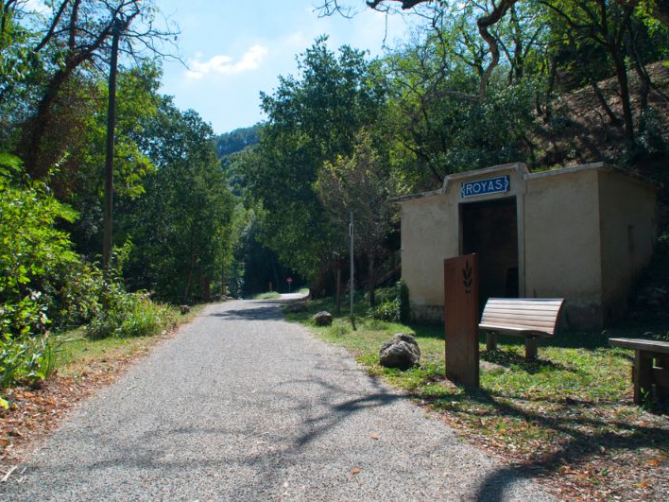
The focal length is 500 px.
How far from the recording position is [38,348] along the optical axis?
6.66 m

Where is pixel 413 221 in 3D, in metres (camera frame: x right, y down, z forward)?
(2.25, -0.84, 14.22)

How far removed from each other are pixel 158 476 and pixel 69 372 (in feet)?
13.9

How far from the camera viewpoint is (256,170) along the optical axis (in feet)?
89.2

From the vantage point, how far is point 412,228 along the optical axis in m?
14.2

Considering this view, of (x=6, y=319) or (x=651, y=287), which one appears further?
(x=651, y=287)

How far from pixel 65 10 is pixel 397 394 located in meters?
18.6

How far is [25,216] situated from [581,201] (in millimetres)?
10753

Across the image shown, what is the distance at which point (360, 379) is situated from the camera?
699 centimetres

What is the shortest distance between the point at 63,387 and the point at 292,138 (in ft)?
72.6

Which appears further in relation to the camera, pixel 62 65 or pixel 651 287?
pixel 62 65

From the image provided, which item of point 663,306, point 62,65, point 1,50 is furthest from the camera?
point 62,65

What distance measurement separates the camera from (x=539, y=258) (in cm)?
1176

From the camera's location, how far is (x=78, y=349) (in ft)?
31.9

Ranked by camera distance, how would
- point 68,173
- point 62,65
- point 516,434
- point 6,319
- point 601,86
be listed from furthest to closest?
point 601,86
point 68,173
point 62,65
point 6,319
point 516,434

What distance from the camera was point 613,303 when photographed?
11359 millimetres

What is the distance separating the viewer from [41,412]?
5228 mm

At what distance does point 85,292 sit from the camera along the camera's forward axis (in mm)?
13651

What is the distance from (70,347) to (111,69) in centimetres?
913

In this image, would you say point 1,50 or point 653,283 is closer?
point 1,50

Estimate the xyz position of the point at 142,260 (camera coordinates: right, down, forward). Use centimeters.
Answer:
(-1395, 68, 3591)

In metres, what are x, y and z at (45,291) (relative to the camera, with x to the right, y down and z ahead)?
(-7.62, 1.07, 13.02)

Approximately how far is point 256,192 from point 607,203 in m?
19.1
